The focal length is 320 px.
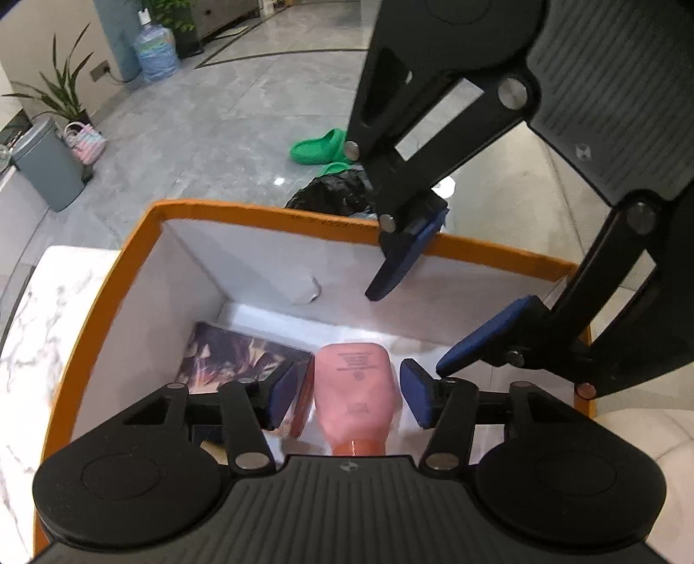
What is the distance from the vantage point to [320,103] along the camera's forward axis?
1.14 m

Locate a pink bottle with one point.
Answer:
(353, 385)

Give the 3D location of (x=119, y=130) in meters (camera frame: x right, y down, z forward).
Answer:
(-1.261, -0.871, 1.289)

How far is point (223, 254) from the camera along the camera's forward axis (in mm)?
180

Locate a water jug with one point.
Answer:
(156, 53)

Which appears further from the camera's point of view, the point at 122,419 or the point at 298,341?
the point at 298,341

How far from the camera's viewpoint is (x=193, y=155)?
1.04 m

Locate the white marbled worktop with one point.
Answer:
(40, 312)

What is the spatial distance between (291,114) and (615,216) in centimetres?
127.8

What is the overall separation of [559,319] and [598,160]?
4.4 centimetres

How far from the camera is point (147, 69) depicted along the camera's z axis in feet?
4.94

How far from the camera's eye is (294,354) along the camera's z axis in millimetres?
187

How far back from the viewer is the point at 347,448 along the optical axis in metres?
0.13

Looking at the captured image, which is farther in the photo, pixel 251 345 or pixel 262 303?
pixel 262 303

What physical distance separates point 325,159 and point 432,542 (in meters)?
0.99

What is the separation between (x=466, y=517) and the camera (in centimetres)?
4.2

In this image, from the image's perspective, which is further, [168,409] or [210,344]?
[210,344]

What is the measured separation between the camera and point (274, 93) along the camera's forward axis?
1.22 m

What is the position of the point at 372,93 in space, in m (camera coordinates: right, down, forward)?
(0.007, -0.055, 0.079)

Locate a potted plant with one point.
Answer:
[61,92]

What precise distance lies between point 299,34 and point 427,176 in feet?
7.98

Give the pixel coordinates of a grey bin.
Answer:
(48, 165)
